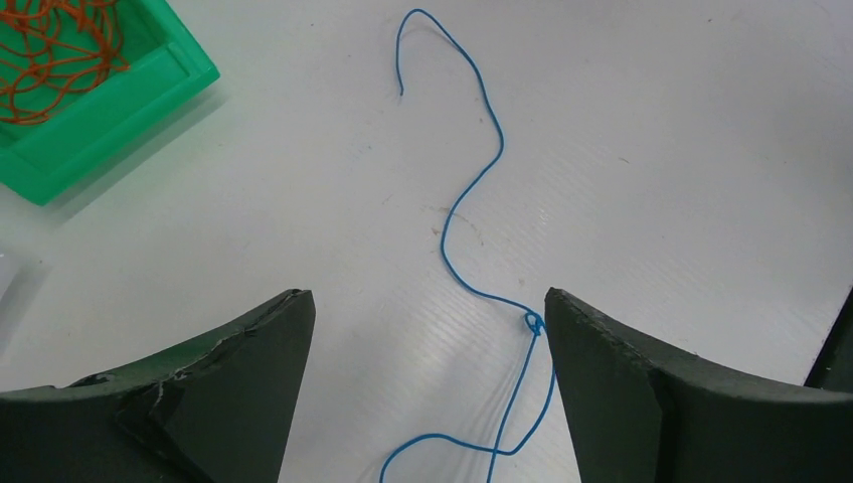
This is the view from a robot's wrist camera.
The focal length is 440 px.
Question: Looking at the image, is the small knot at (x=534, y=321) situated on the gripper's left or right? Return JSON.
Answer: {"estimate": "right"}

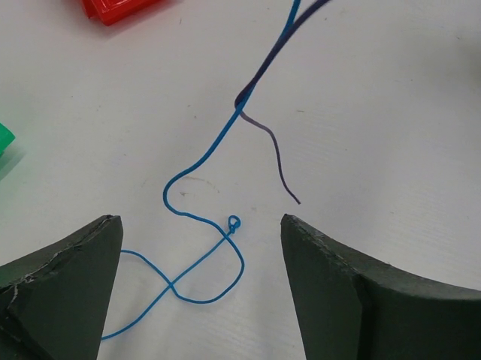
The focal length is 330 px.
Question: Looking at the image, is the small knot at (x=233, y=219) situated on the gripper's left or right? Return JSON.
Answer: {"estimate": "right"}

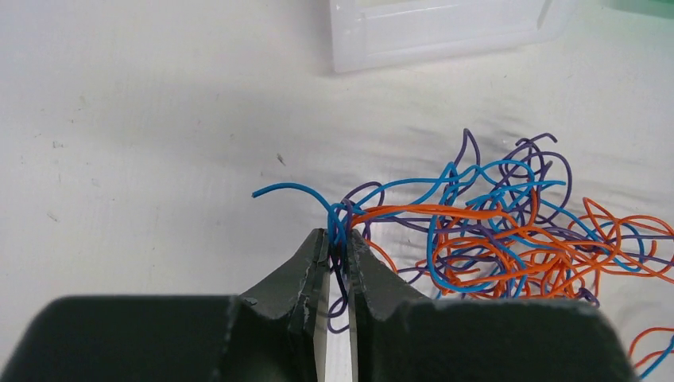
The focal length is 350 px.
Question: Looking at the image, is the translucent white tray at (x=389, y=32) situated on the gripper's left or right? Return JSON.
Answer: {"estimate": "right"}

